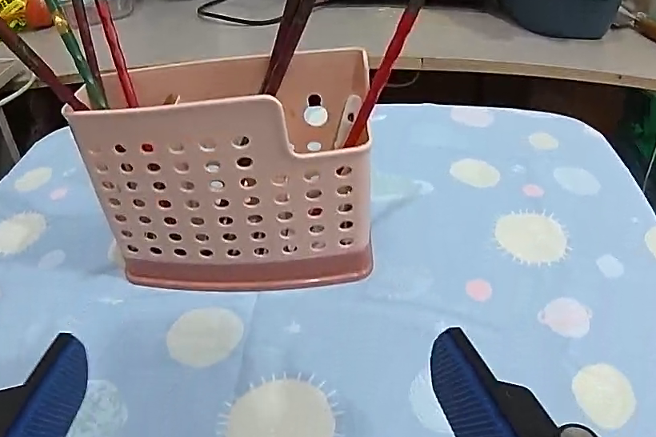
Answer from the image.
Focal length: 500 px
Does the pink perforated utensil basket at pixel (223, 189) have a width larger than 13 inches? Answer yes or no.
no
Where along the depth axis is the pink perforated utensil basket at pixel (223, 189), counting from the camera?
around 11.8 inches
